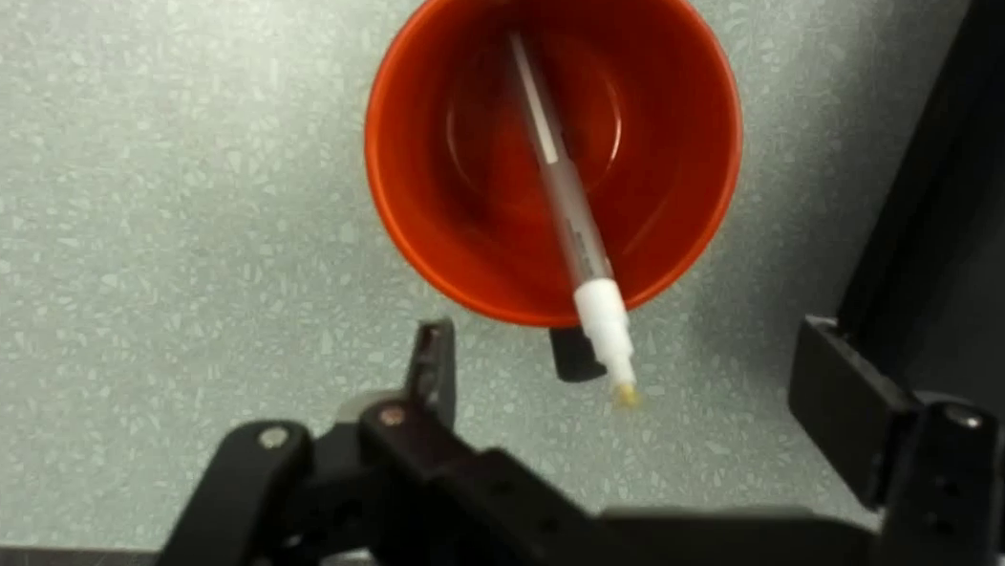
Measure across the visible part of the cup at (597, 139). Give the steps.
True span ≈ 8.7 cm
Endpoints: (364, 139), (741, 139)
Span in pixels = 741 − 364 = 377 px
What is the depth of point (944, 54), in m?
0.24
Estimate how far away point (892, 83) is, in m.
0.24
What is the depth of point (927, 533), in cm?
8.3
